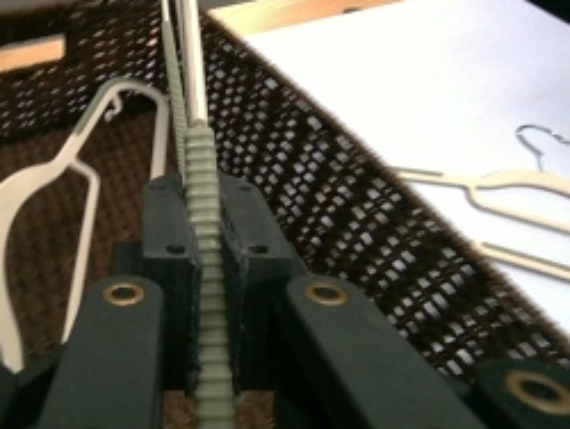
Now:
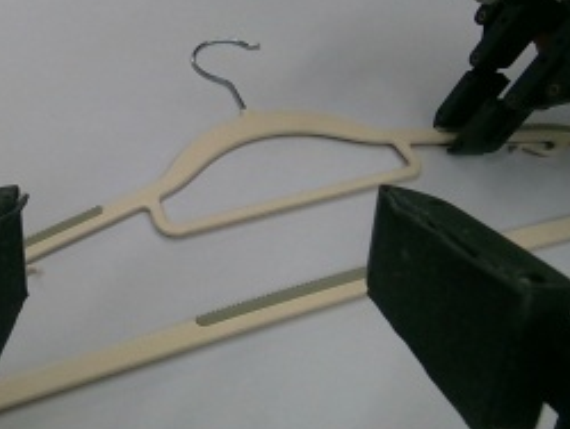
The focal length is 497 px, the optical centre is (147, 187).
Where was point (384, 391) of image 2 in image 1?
out of view
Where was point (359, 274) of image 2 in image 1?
out of view
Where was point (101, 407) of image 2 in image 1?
hidden
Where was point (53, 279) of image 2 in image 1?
hidden
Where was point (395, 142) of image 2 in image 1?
out of view
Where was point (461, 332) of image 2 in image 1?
on the gripper
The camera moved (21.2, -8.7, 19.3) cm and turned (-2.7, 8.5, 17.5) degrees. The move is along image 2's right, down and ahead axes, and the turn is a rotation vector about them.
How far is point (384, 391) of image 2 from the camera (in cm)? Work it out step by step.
In image 1: out of view, so can't triangulate
Estimated depth ≈ 20.0 cm
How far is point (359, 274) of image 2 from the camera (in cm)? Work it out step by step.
In image 1: out of view, so can't triangulate
Estimated depth ≈ 23.4 cm
